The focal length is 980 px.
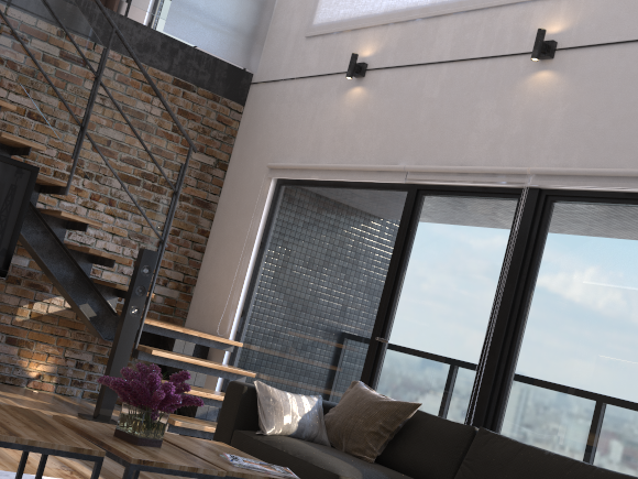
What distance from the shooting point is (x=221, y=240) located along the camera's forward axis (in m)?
7.98

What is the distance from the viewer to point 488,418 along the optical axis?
543cm

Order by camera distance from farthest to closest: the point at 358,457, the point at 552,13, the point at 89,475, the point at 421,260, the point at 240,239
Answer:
the point at 240,239 > the point at 421,260 > the point at 552,13 > the point at 358,457 > the point at 89,475

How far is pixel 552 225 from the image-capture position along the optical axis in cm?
549

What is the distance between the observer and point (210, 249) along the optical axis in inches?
318

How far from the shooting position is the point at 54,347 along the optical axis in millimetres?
7396

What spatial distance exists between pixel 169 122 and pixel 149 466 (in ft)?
16.0

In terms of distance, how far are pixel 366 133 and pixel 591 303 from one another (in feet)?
7.54

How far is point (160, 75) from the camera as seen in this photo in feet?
25.5

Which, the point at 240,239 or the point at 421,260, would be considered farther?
the point at 240,239

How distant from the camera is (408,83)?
6.66 meters

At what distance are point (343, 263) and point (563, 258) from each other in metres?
1.84

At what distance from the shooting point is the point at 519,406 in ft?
17.5

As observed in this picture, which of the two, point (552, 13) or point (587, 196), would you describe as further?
point (552, 13)

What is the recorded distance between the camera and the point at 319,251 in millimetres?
7034

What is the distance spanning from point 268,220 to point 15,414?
422 centimetres

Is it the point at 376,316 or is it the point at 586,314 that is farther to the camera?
the point at 376,316

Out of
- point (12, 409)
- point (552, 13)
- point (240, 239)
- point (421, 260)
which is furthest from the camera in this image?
point (240, 239)

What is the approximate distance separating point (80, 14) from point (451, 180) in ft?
8.63

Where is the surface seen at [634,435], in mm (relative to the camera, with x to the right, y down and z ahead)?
(1519, 944, 4761)

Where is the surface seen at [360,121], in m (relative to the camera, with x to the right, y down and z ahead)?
(0.29, -0.84, 6.96)

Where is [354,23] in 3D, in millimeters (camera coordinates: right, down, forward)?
(267, -1618, 7318)

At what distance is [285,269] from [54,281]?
1683mm
